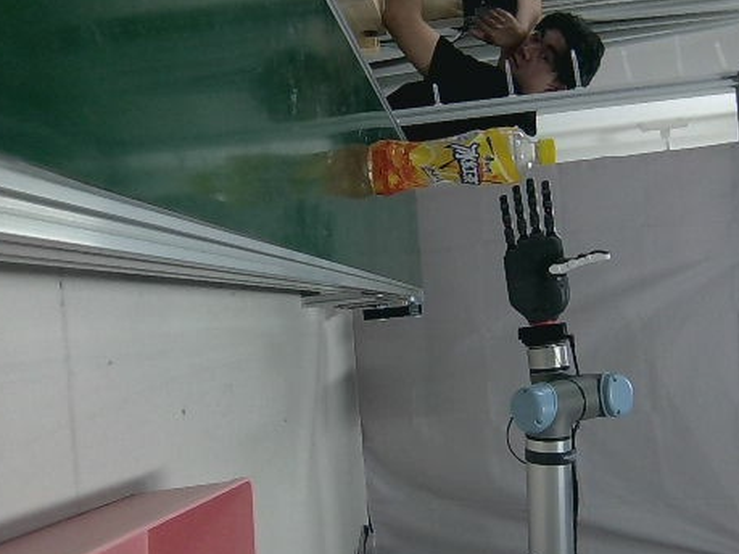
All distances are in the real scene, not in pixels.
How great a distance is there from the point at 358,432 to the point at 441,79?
909 mm

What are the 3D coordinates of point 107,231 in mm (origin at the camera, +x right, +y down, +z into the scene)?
(-92, -16, 265)

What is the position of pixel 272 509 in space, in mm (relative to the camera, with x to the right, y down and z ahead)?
(-137, 329, 1045)

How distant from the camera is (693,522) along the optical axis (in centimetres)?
159.6

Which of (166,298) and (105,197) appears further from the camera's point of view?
(166,298)

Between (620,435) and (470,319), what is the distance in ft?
1.377

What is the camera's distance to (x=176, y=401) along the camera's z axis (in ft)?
2.519

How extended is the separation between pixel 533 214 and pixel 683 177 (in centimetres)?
46.2

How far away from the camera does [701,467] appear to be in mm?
1597

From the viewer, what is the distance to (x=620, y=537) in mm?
1617

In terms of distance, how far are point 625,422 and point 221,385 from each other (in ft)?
3.485

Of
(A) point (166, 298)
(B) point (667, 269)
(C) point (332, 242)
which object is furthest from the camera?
(B) point (667, 269)

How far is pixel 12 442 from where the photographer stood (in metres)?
0.511

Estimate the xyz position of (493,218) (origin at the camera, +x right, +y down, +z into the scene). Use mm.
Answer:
(280, -133, 1678)

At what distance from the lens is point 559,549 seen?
1.185 m

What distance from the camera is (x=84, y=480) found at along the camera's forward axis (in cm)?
59.2

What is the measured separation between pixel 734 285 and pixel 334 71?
1.228 meters

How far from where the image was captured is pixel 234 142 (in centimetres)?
40.7

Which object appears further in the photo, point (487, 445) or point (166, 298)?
point (487, 445)

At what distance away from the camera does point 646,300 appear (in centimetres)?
162.9

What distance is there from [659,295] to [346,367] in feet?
2.323

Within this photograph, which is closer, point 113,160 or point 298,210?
point 113,160

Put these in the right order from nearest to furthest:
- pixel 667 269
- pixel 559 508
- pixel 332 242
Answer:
pixel 332 242
pixel 559 508
pixel 667 269
